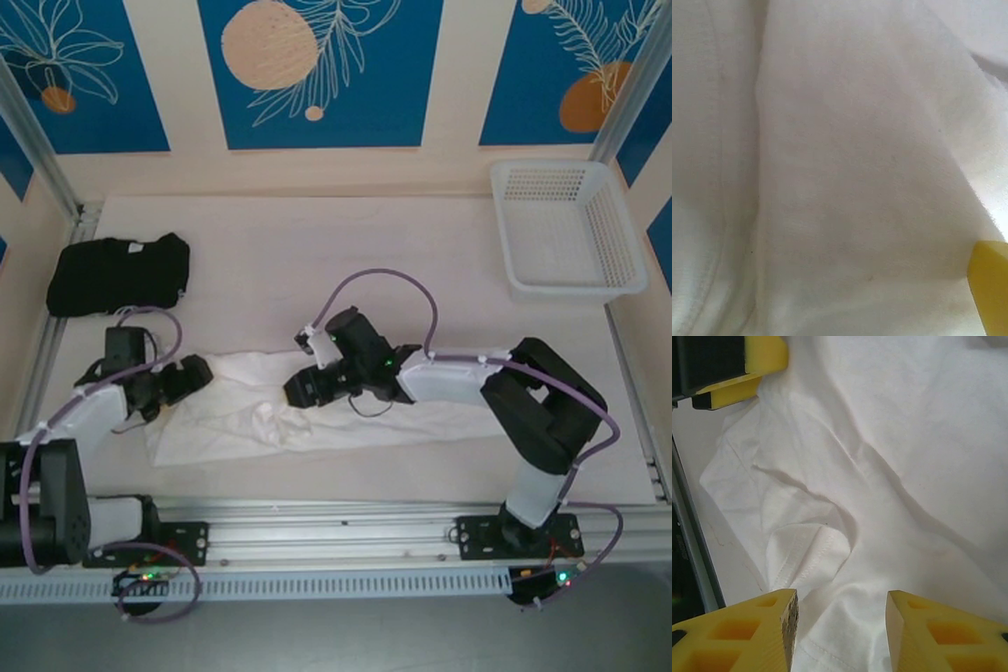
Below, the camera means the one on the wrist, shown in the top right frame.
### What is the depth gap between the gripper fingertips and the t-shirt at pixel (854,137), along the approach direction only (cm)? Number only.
0.8

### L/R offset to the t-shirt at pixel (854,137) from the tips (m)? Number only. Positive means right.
+0.012

